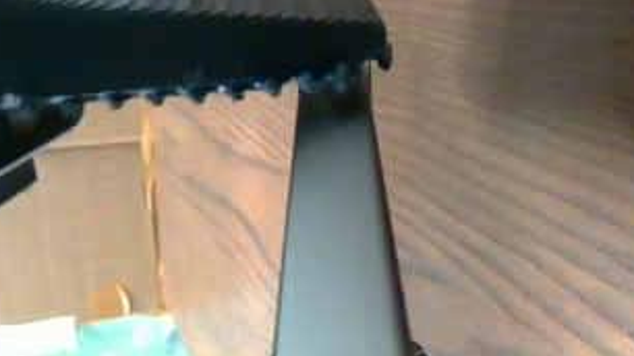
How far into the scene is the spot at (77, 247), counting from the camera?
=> 0.763m
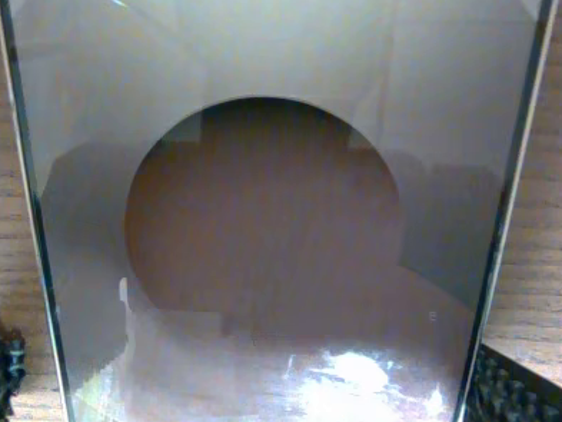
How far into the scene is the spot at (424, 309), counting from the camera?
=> 0.087m
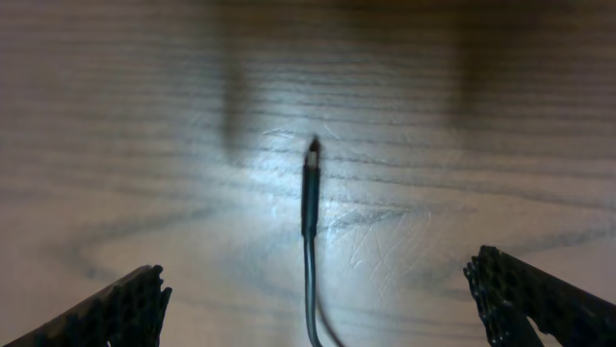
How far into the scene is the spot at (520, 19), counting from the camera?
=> 0.102m
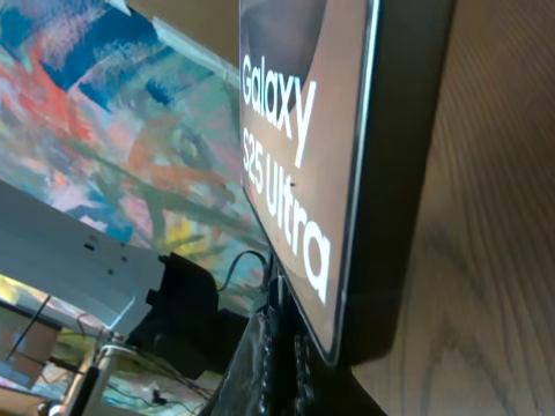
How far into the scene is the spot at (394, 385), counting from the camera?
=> 0.273m
